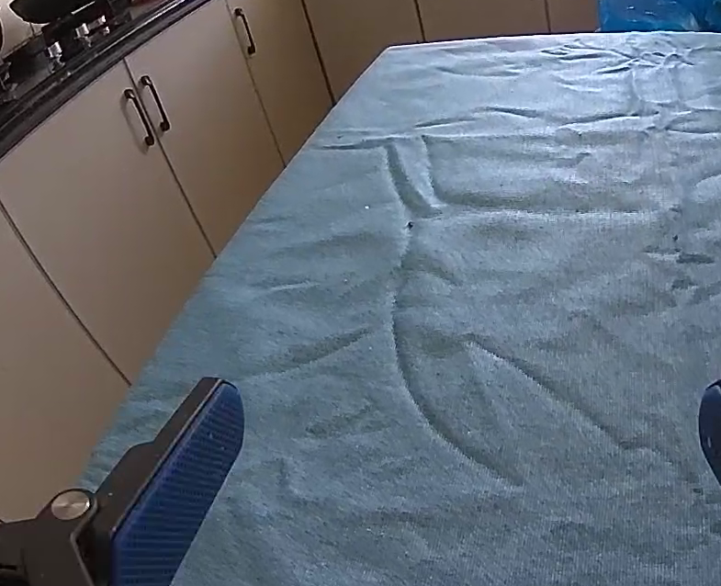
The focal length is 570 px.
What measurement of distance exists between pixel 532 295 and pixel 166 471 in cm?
24.2

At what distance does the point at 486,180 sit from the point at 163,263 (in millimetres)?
932

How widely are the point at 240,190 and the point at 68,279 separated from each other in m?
0.573

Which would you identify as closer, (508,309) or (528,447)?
(528,447)

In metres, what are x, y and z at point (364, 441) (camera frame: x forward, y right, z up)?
(0.261, 0.000, -0.070)

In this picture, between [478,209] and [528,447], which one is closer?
[528,447]

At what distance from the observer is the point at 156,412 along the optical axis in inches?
12.06

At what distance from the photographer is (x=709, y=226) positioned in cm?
28.8

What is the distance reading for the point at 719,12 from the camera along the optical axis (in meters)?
0.648

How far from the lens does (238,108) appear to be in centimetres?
134.7

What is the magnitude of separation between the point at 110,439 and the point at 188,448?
0.786 feet

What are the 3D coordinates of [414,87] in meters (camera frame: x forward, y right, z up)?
(0.528, 0.050, 0.201)

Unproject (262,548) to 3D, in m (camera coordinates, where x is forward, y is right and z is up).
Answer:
(0.231, -0.047, -0.113)

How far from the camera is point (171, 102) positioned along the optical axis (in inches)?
44.54

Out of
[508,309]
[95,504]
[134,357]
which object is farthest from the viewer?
[134,357]

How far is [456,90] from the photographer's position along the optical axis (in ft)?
1.650

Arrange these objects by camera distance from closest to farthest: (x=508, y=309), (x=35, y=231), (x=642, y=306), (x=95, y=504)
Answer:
(x=95, y=504) → (x=642, y=306) → (x=508, y=309) → (x=35, y=231)

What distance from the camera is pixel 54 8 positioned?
105.2cm

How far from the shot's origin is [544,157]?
0.385m

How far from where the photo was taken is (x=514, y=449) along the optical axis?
9.23 inches

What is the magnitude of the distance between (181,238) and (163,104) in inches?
11.46

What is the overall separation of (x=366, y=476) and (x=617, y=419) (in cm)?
11.5
